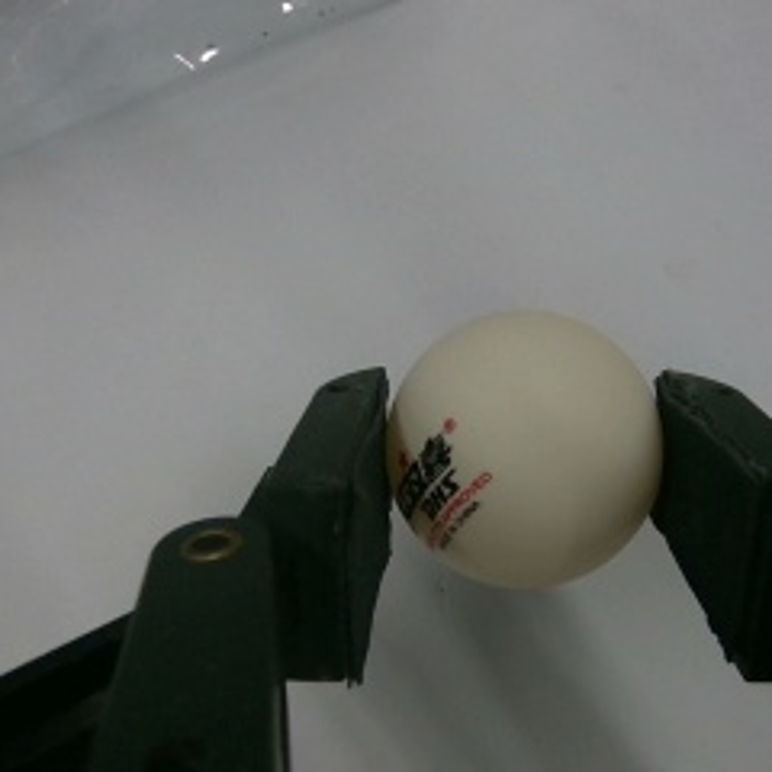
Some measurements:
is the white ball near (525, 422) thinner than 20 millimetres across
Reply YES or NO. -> NO
